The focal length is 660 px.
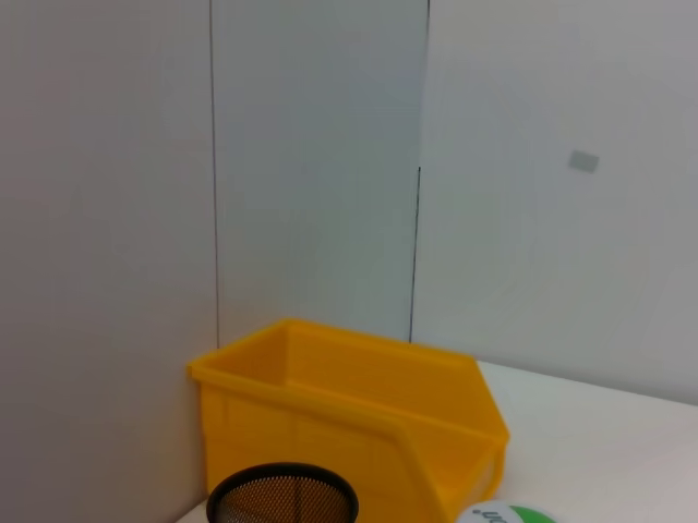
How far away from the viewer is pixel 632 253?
76.7cm

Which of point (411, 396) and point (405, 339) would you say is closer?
point (411, 396)

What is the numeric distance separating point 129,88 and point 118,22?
1.55 inches

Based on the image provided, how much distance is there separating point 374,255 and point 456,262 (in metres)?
0.135

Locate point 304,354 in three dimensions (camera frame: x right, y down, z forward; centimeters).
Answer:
(-3.4, 8.3, 60.8)

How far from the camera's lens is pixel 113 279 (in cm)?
43.3

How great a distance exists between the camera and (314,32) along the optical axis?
23.53 inches

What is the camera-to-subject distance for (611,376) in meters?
0.803

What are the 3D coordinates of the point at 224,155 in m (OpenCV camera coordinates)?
(-0.091, -0.084, 0.512)

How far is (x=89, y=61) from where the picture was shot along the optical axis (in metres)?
0.395

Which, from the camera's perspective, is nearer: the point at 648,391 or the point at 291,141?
the point at 291,141

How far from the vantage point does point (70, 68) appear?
38.4 centimetres

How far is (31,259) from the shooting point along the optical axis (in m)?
0.379

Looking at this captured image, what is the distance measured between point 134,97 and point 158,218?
3.24 inches

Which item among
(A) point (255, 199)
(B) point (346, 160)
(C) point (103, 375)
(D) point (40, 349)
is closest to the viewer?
(D) point (40, 349)

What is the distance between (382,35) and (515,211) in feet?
0.873

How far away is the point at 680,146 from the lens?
0.725 metres

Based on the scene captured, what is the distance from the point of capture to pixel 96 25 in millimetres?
395

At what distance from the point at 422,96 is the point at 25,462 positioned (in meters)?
0.615

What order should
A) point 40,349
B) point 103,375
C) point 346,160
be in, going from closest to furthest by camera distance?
point 40,349, point 103,375, point 346,160

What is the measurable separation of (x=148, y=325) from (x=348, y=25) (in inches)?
14.12

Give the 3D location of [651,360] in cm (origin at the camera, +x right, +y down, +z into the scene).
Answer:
(36.1, 11.2, 78.1)

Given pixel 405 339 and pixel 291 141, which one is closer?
pixel 291 141
